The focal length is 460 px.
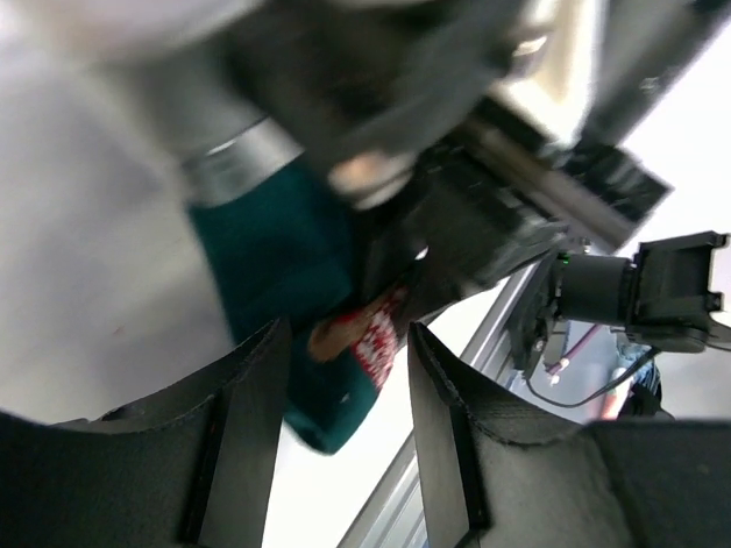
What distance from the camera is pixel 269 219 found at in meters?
0.163

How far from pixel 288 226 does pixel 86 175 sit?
2.64 inches

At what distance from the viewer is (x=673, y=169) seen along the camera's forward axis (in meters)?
0.583

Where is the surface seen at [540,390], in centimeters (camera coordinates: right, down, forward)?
(17.4, 11.6, 45.1)

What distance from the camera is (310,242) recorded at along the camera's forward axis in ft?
0.581

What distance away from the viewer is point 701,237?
337mm

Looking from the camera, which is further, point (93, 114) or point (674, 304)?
point (674, 304)

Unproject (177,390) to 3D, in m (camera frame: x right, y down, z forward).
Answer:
(-0.037, 0.023, 0.088)

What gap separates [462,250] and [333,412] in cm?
9.1

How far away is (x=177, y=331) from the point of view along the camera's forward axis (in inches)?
5.73

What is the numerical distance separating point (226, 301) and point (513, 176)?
0.360 feet

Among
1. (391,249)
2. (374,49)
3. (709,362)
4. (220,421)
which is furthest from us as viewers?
(709,362)

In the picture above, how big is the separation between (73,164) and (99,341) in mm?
49

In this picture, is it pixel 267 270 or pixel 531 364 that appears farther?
pixel 531 364

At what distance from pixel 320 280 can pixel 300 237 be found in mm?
19

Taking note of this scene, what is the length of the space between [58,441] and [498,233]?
68 millimetres

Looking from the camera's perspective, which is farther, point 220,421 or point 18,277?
point 18,277

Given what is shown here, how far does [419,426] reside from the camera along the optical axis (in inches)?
4.64

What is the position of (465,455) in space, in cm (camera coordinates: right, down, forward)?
(1.4, 2.6, 6.5)

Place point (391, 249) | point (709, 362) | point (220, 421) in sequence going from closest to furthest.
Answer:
point (220, 421), point (391, 249), point (709, 362)

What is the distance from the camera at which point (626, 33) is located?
3.63 inches

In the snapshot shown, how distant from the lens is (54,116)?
11.4 centimetres

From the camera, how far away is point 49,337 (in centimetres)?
11.7
